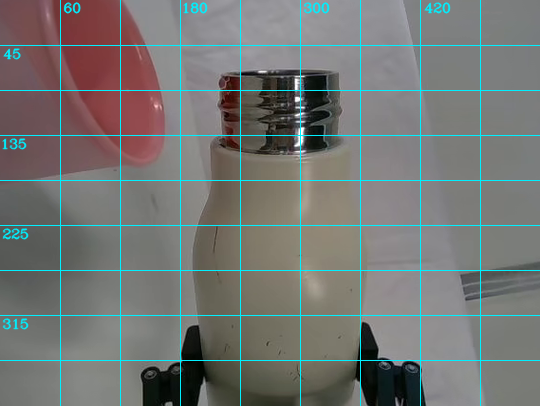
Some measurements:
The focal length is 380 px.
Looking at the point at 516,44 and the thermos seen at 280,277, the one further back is the point at 516,44.
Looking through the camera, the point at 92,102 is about 6.3 inches away.
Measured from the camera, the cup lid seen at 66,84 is 3.9 inches away.
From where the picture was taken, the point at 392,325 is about 20.4 inches away.
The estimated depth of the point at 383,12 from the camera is 20.6 inches.
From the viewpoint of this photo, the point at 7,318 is 6.2 inches away.
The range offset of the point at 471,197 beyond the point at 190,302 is 14.9 inches.
